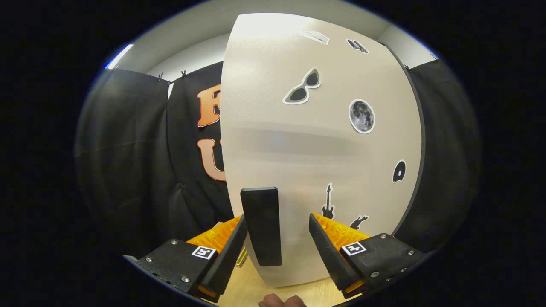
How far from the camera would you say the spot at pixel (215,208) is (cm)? 79.4 cm
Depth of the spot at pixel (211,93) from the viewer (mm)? 685 mm
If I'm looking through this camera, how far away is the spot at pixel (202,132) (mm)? 715 mm
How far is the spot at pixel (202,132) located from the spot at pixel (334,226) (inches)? 32.0 in
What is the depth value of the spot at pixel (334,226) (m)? 0.110 m
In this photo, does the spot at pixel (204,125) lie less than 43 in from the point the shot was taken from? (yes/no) yes
